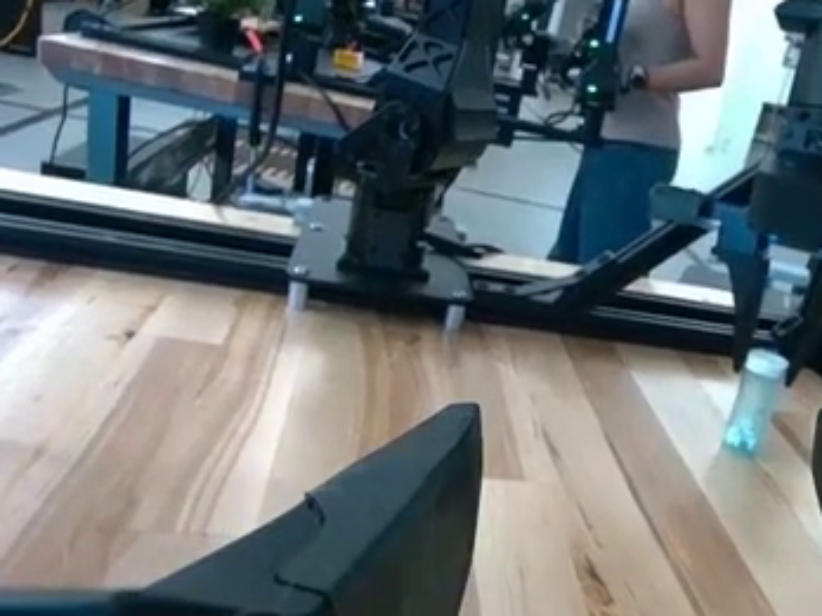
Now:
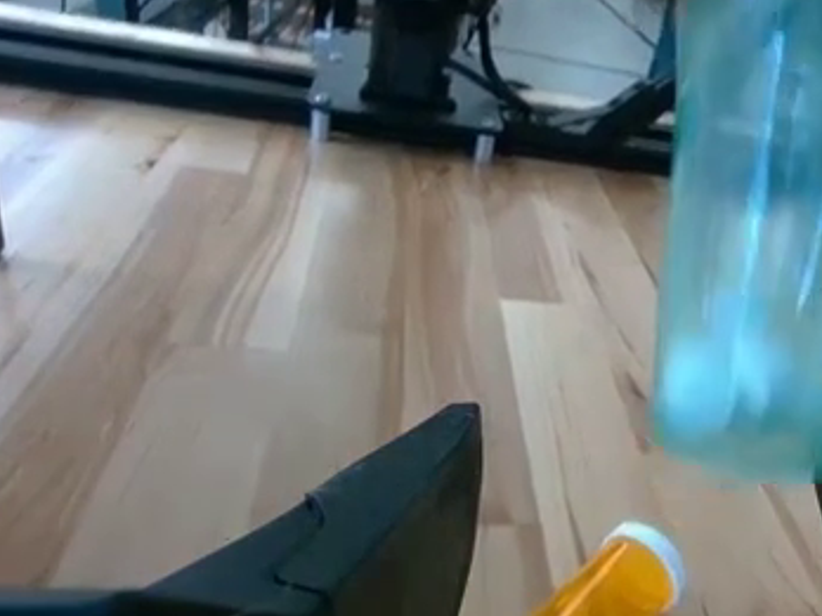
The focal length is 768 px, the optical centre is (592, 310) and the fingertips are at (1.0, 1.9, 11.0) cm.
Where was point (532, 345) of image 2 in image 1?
[493, 526]
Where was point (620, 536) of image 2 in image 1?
out of view
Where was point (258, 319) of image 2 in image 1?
[223, 502]
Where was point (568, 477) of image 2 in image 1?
out of view
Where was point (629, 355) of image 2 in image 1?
[588, 535]
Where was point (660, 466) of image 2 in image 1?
out of view
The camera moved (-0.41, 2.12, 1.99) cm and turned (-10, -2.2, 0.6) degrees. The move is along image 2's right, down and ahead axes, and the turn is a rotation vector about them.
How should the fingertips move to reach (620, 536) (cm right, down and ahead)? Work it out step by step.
Same point in image 1: out of view, so can't triangulate
Depth by eye: about 22.2 cm
Right of the camera = (x - centre x) * depth / focal length = (620 - 592) * 22.2 / 768 = 0.8 cm
Down from the camera = (y - centre y) * depth / focal length = (536 - 310) * 22.2 / 768 = 6.5 cm
Offset = (right, down, depth) - fingertips = (0.8, 6.5, 22.2) - (1.0, 1.9, 11.0) = (-0.2, 4.6, 11.2) cm
Would closing now pinch that exact spot? no
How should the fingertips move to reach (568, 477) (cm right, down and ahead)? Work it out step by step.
Same point in image 1: out of view, so can't triangulate
Depth by eye: about 27.3 cm
Right of the camera = (x - centre x) * depth / focal length = (568 - 592) * 27.3 / 768 = -0.9 cm
Down from the camera = (y - centre y) * depth / focal length = (477 - 310) * 27.3 / 768 = 5.9 cm
Offset = (right, down, depth) - fingertips = (-0.9, 5.9, 27.3) - (1.0, 1.9, 11.0) = (-1.9, 4.0, 16.3) cm
Would closing now pinch that exact spot? no
